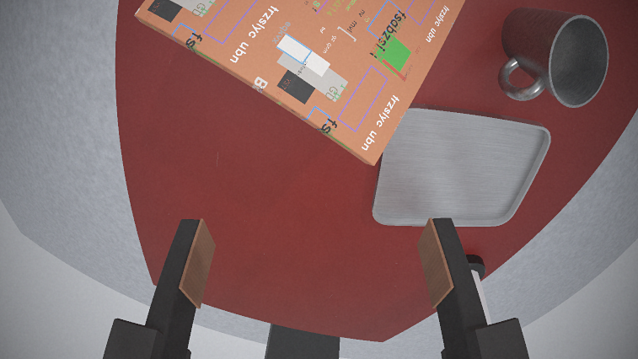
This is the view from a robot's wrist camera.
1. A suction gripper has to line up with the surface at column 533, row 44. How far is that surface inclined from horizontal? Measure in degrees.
85
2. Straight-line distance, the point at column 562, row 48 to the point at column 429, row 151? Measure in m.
0.176
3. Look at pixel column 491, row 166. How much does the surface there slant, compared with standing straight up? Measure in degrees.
90
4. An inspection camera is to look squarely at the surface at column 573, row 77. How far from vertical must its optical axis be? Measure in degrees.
85
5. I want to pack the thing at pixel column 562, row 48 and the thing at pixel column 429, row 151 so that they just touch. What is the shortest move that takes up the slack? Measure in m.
0.041
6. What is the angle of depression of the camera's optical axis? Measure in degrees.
51
